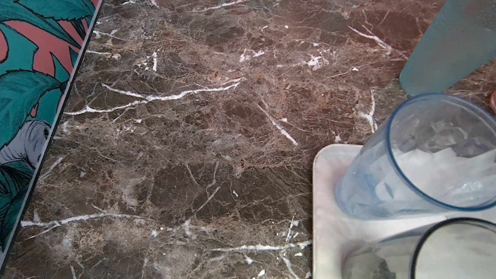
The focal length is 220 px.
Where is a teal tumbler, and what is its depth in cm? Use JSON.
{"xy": [490, 11], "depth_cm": 22.4}
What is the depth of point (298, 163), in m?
0.305
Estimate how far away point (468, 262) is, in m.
0.165
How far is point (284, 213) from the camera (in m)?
0.285
